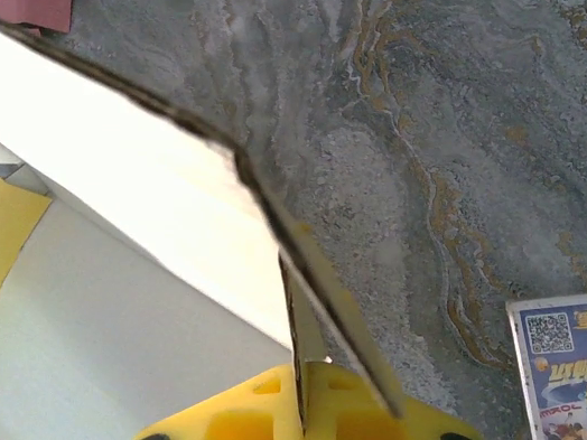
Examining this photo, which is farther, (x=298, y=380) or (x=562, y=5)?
(x=562, y=5)

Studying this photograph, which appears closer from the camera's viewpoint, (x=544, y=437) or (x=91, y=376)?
(x=544, y=437)

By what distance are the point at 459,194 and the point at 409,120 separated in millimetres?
41

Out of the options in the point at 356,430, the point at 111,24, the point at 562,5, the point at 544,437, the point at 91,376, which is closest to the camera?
the point at 356,430

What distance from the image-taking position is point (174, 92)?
0.249 m

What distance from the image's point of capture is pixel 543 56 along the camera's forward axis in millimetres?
182

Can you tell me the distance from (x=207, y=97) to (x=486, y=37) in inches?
5.60

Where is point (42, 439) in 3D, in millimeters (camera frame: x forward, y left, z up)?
(225, 130, -113)

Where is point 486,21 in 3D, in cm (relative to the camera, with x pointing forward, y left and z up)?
(19.2, -8.6, 8.8)

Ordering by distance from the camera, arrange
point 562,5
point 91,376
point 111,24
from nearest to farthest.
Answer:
point 562,5, point 91,376, point 111,24

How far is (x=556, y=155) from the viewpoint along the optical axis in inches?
6.98

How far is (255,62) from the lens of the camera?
0.232 m

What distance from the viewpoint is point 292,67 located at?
0.734 feet

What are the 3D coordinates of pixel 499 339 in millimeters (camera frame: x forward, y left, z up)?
(179, -85, -50)

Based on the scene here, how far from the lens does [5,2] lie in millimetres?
272

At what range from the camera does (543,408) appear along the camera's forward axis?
155 millimetres

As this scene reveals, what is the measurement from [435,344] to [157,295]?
13.6cm

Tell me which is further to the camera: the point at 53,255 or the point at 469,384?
the point at 53,255

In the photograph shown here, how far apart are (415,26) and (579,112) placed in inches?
3.19

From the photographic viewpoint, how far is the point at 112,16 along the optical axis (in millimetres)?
271

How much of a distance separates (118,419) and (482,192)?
8.02 inches

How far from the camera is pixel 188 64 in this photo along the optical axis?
24.7cm

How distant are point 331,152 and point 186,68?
0.332 ft
